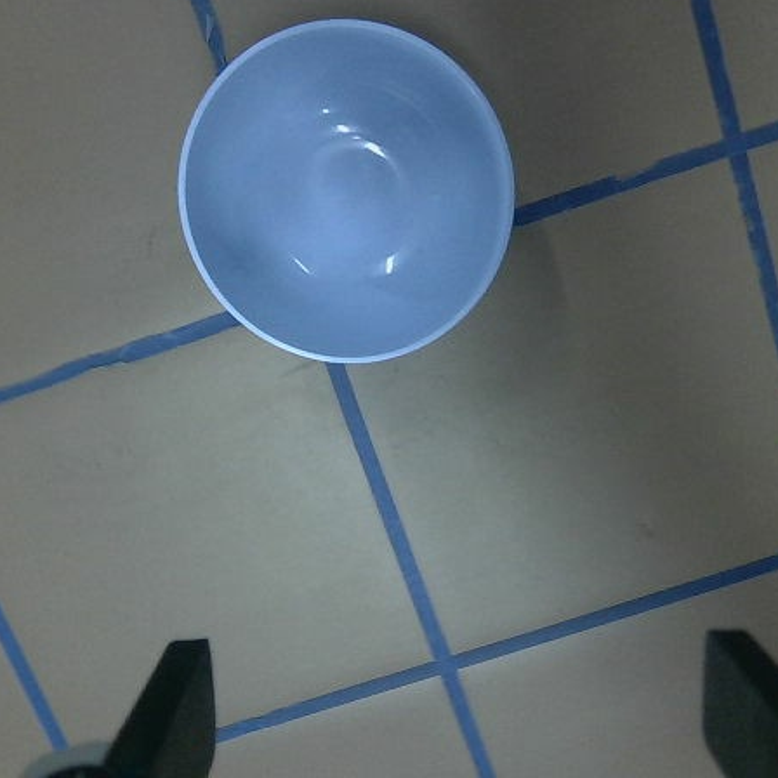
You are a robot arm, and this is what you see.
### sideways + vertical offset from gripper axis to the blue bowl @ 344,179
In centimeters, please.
It's 3.8 centimeters left and 12.3 centimeters up.

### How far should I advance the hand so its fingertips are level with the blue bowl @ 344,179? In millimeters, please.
274 millimeters ahead.

